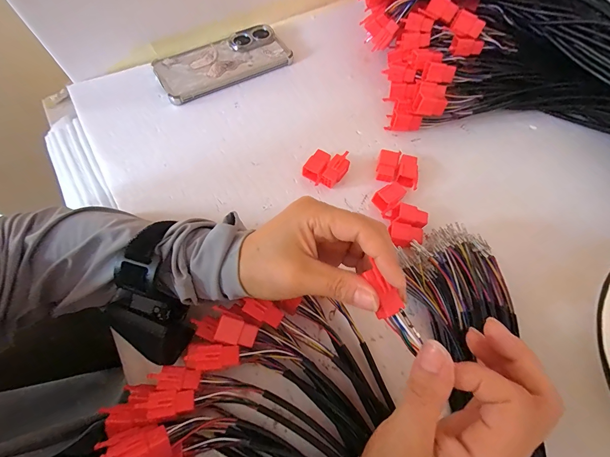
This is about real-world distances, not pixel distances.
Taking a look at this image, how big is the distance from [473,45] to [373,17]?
124 millimetres

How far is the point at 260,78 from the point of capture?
0.41 m

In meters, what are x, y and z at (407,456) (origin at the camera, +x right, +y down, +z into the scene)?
(0.052, 0.116, 0.163)

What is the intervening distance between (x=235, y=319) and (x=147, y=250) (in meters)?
0.08

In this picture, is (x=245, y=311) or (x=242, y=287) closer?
(x=242, y=287)

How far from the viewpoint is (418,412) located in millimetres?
166

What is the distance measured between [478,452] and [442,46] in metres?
0.40

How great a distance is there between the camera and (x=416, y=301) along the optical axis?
0.29 meters

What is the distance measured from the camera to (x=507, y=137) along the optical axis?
1.221 ft

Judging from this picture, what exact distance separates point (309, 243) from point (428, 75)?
0.26 meters

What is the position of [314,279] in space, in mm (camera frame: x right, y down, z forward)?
(6, 32, 199)

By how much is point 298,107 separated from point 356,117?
7.0cm

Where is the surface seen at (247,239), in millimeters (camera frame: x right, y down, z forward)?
(-40, 8, 225)

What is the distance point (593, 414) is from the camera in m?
0.39

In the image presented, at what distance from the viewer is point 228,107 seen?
15.24 inches

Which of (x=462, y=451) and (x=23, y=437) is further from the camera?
(x=23, y=437)

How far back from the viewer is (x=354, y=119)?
1.251 ft

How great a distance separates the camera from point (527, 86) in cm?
37.1

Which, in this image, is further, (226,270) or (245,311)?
(245,311)

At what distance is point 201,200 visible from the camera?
1.080 ft

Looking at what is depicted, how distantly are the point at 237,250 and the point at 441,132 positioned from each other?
0.29 metres

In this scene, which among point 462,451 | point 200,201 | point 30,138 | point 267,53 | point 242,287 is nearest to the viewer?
point 462,451

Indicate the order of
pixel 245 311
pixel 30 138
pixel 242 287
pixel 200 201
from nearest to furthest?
pixel 242 287 < pixel 245 311 < pixel 200 201 < pixel 30 138
